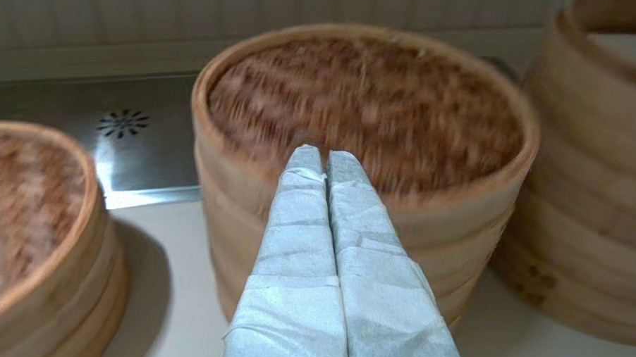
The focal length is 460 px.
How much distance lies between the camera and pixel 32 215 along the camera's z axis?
1.262ft

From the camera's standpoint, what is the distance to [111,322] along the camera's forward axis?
44.7cm

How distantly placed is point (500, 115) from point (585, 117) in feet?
0.25

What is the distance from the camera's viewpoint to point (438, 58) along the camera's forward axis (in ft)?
1.41

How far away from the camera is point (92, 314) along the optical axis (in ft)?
1.35

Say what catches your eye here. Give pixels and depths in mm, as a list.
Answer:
- steel drain panel [127,126]: 723 mm
- lid [367,105]: 374 mm

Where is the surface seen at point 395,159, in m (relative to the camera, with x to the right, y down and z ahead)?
(0.054, -0.013, 0.329)

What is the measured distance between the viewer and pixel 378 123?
358 mm

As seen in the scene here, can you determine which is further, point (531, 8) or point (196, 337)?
point (531, 8)

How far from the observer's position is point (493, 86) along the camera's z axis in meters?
0.40

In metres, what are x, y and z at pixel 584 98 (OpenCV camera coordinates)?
(0.214, -0.064, 0.384)

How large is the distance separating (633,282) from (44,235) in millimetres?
533

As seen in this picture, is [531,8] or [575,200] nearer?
[575,200]

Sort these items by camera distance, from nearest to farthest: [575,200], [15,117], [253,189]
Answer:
[253,189], [575,200], [15,117]

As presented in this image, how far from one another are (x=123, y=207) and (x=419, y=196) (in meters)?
0.43

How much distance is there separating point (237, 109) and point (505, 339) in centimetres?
36.4

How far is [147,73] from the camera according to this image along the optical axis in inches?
32.49

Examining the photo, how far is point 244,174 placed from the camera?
30.4 cm
